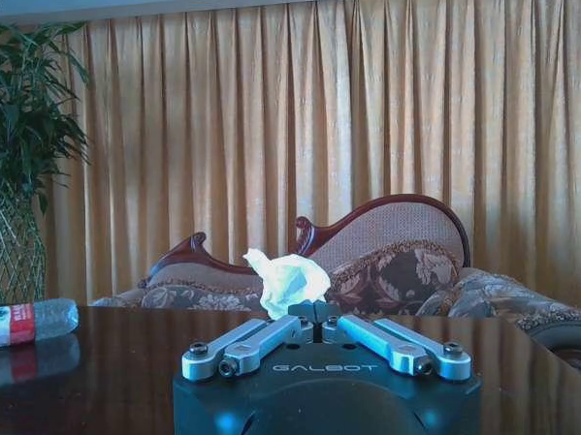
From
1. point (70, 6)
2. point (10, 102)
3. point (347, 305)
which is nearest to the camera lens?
point (347, 305)

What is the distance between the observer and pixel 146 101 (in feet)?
8.610

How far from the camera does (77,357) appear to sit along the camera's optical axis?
546mm

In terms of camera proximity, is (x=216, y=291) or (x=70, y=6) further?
(x=70, y=6)

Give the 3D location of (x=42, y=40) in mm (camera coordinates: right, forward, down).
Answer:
(-1334, 2049, -955)

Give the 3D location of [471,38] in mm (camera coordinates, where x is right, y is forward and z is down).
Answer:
(1118, 2331, -1108)

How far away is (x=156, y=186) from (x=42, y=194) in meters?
0.685

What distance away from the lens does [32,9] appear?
7.774ft

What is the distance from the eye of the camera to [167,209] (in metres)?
2.638

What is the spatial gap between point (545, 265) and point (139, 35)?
304.1cm

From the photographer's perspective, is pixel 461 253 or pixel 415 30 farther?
pixel 415 30

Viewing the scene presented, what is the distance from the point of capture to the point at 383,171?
7.983ft

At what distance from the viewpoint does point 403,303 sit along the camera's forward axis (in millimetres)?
1559

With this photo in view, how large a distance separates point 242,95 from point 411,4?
121.1cm

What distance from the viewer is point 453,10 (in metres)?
2.347

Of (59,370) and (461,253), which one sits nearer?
(59,370)

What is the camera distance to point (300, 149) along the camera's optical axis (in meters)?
2.470

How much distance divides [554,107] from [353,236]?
155.4 cm

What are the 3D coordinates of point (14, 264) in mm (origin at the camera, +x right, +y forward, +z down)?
(-1444, 1973, 244)

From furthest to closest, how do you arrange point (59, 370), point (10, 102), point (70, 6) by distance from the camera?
point (70, 6) > point (10, 102) > point (59, 370)

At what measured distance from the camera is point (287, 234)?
8.212ft

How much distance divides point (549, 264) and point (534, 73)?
1165mm

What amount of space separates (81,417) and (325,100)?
230.9cm
